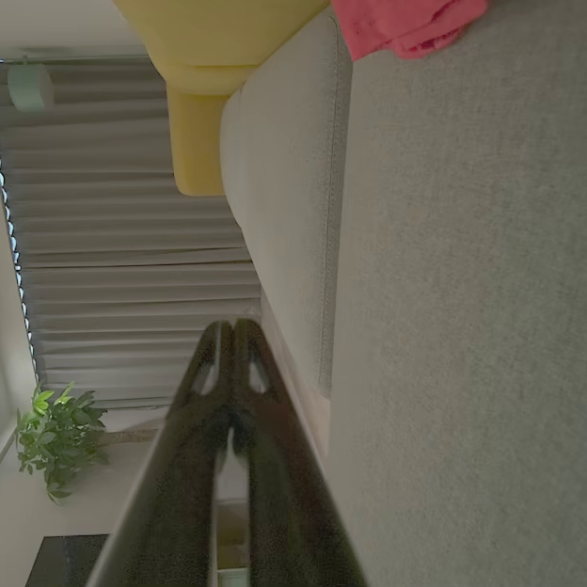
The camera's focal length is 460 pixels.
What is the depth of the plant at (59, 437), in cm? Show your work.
Actual size ~ 69.4 cm
Endpoints: (21, 471), (94, 407)
Apparent size = sqrt((94 - 21)**2 + (471 - 407)**2) = 97 px
Depth = focal length * actual size / apparent size = 460 * 69.4 / 97 = 329.1 cm
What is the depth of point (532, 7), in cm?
14.9
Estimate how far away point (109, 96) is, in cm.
343.6
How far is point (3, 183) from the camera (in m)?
3.590
